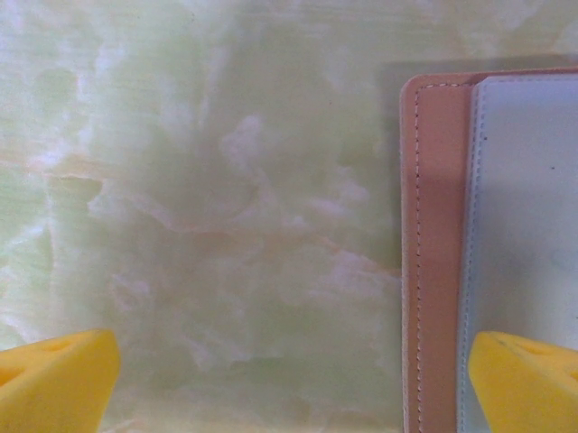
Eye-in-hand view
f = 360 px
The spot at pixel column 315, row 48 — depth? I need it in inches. 4 in
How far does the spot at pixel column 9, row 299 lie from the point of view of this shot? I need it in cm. 10 cm
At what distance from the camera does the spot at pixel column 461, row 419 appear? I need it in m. 0.10 m
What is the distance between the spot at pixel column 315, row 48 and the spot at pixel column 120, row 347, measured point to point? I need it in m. 0.10 m
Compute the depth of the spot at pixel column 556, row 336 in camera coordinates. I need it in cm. 9 cm
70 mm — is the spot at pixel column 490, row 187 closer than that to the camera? No
